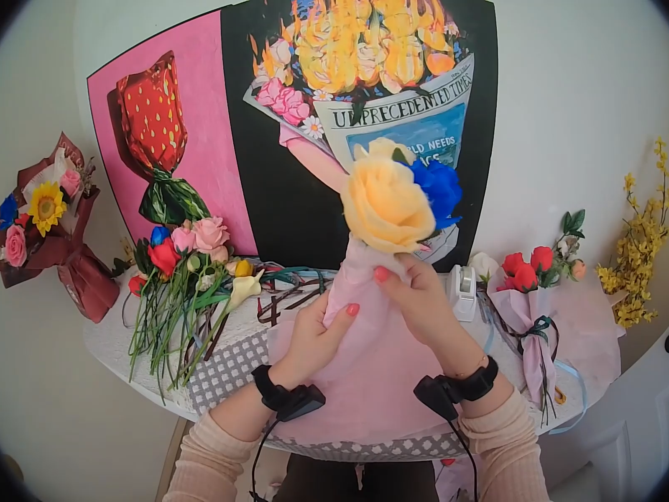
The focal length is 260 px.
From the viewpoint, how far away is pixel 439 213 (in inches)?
7.31

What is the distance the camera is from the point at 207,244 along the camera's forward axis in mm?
491

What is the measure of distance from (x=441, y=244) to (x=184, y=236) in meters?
0.534

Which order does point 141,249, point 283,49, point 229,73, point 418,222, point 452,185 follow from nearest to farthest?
point 418,222 < point 452,185 < point 283,49 < point 229,73 < point 141,249

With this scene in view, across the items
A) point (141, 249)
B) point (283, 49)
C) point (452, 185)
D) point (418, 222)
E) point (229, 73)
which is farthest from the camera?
point (141, 249)

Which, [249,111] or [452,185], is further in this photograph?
[249,111]

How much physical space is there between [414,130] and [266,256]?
40.2cm

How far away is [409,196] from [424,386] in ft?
0.730

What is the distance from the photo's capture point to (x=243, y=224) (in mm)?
551

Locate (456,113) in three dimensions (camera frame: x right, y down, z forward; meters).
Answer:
(0.198, -0.223, 0.341)

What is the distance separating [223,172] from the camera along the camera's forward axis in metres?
0.481

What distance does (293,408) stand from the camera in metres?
0.294

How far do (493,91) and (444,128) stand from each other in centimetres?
11.6

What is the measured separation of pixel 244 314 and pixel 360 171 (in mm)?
417

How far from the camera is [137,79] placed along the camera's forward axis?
335 mm

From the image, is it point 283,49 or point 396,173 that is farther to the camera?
point 283,49

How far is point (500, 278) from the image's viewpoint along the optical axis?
19.05 inches

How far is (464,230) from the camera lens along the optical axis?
0.466 metres

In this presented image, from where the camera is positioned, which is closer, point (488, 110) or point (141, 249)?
point (488, 110)

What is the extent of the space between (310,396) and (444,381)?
17.1 centimetres

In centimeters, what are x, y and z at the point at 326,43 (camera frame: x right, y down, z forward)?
(-1.4, -31.8, 30.2)

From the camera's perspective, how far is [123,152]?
44.8 cm

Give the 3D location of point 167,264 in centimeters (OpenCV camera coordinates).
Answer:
(-35.8, 3.0, 46.9)
